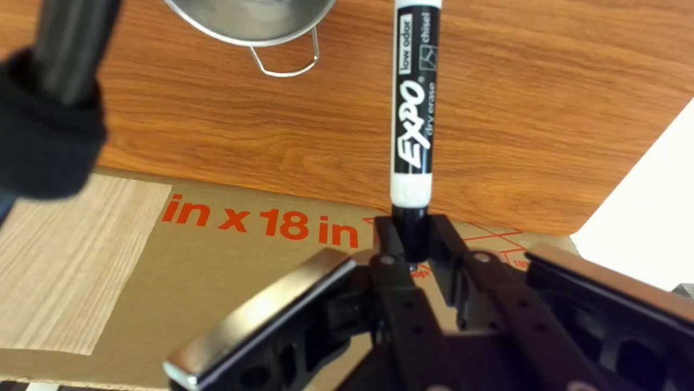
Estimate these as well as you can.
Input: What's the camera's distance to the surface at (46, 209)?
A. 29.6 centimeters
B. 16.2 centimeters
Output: A.
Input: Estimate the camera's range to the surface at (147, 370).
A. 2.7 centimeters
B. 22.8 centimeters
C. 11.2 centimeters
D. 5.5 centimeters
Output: B.
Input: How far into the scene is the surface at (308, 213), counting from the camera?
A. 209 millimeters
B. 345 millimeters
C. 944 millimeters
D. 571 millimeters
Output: B.
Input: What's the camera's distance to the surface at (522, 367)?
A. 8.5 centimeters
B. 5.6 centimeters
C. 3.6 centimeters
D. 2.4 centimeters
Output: A.
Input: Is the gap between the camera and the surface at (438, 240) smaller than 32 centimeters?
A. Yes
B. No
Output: A.
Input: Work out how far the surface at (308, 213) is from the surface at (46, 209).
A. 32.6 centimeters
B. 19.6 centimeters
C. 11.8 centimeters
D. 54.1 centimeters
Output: B.
